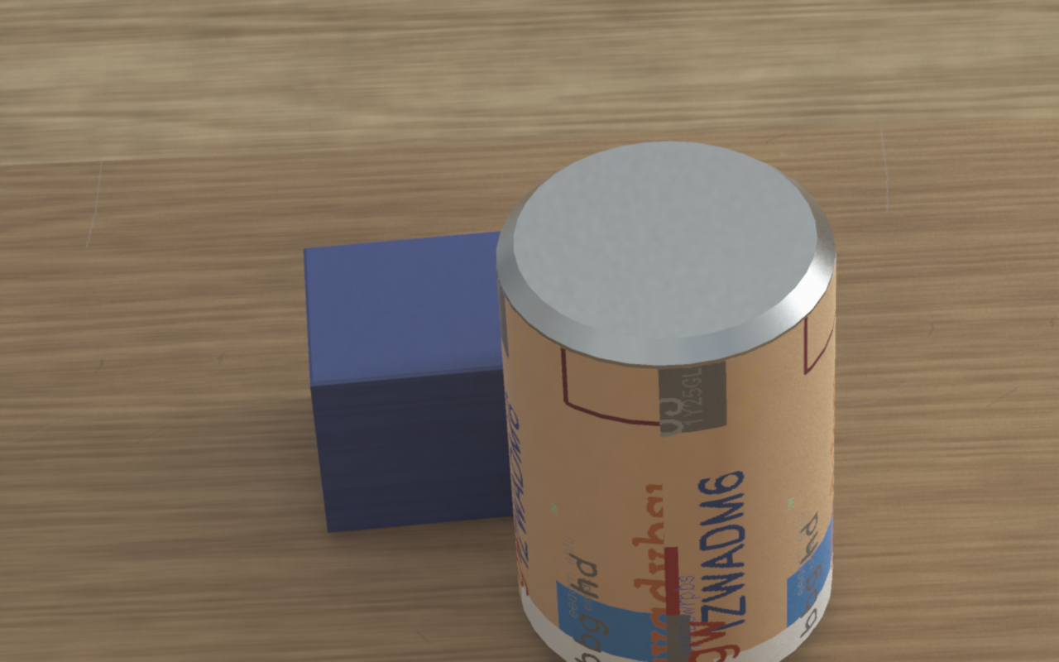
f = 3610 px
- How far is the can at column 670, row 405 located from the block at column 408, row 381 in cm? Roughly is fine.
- 10 centimetres
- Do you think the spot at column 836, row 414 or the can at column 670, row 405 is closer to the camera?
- the can at column 670, row 405
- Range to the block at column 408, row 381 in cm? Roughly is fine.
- 85 centimetres
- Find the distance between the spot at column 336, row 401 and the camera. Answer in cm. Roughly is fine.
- 85 centimetres
